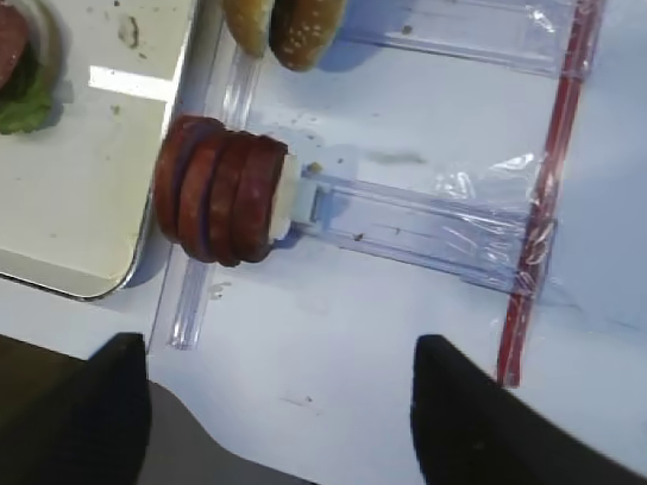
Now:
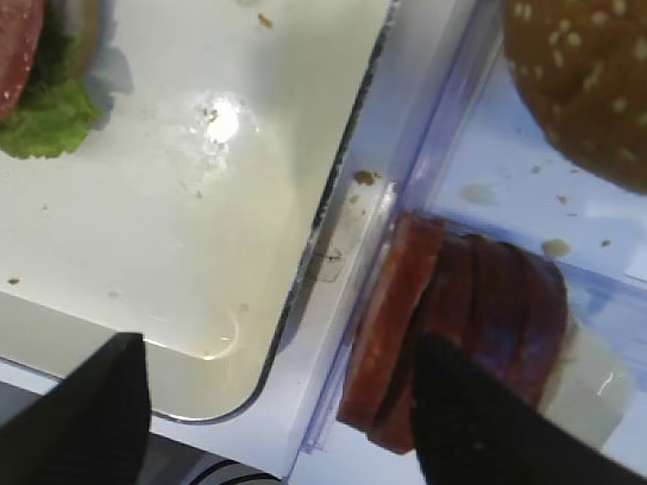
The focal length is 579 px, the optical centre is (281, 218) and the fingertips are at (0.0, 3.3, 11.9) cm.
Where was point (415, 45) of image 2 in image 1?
[221, 63]
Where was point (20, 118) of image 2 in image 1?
[8, 106]
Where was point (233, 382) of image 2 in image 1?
[120, 274]
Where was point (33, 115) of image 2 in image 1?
[16, 105]
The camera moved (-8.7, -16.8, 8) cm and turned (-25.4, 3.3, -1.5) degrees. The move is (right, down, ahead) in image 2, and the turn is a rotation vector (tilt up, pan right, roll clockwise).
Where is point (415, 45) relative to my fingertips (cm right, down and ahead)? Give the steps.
Match in image 1: (221, 63)
Lens distortion: small
Corrected for the turn = (221, 63) rotated by (25.4, -3.3, 1.5) degrees = (175, -281)
Parallax in y = -281 - 45 = -326 px
Pixels from centre = -281 - 218 = -499 px
Depth = (focal length * move down - pixels from centre * move ahead) / parallax = (579 * (-16.8) - (-499) * 8) / (-326) = (-9727.2 - (-3992)) / (-326) = -5735.2 / (-326) = 17.6 cm
Right of the camera = (x - centre x) * depth / focal length = (415 - 281) * 17.6 / 579 = 4.1 cm
Down from the camera = (y - centre y) * depth / focal length = (45 - 218) * 17.6 / 579 = -5.3 cm
From the fingertips = (right, down, depth) - fingertips = (4.1, -5.3, 17.6) - (0.0, 3.3, 11.9) = (4.1, -8.6, 5.7) cm
Would the fingertips close on that exact spot? no
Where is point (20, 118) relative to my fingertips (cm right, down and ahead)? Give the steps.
Match in image 1: (8, 106)
Lens distortion: small
Corrected for the turn = (8, 106) rotated by (25.4, -3.3, 1.5) degrees = (-95, -229)
Parallax in y = -229 - 118 = -347 px
Pixels from centre = -229 - 218 = -447 px
Depth = (focal length * move down - pixels from centre * move ahead) / parallax = (579 * (-16.8) - (-447) * 8) / (-347) = (-9727.2 - (-3576)) / (-347) = -6151.2 / (-347) = 17.7 cm
Right of the camera = (x - centre x) * depth / focal length = (20 - 281) * 17.7 / 579 = -8.0 cm
Down from the camera = (y - centre y) * depth / focal length = (118 - 218) * 17.7 / 579 = -3.1 cm
From the fingertips = (right, down, depth) - fingertips = (-8.0, -3.1, 17.7) - (0.0, 3.3, 11.9) = (-8.0, -6.4, 5.8) cm
Would the fingertips close on that exact spot? no
